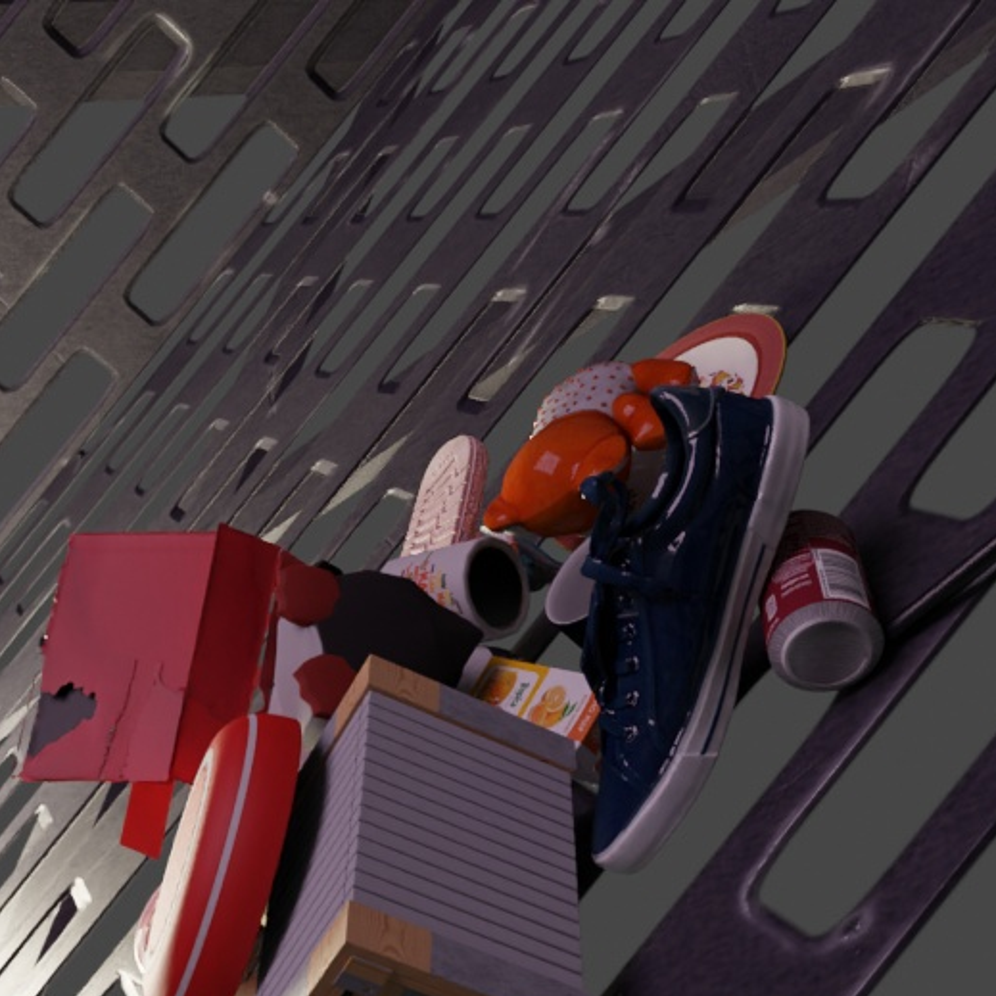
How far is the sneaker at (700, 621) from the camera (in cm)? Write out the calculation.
Edge pixels: (734, 392), (595, 868)
Real size parallel to the image plane: about 28.9 cm
Size in pixels = sqrt((734 - 595)^2 + (868 - 392)^2) = 496 px
Focal length: about 1760 px
Depth = focal length * real size / size in pixels = 1760 * 28.9 / 496 = 102.5 cm
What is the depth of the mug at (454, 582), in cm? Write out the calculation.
Edge pixels: (398, 556), (512, 633)
Real size parallel to the image plane: about 10.2 cm
Size in pixels = sqrt((512 - 398)^2 + (633 - 556)^2) = 138 px
Depth = focal length * real size / size in pixels = 1760 * 10.2 / 138 = 130.1 cm
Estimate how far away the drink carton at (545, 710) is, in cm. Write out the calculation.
Edge pixels: (474, 660), (597, 761)
Real size parallel to the image plane: about 10.5 cm
Size in pixels = sqrt((597 - 474)^2 + (761 - 660)^2) = 159 px
Depth = focal length * real size / size in pixels = 1760 * 10.5 / 159 = 116.2 cm
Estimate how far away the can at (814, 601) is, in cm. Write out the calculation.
Edge pixels: (791, 514), (848, 688)
Real size parallel to the image plane: about 10.7 cm
Size in pixels = sqrt((848 - 791)^2 + (688 - 514)^2) = 183 px
Depth = focal length * real size / size in pixels = 1760 * 10.7 / 183 = 102.9 cm
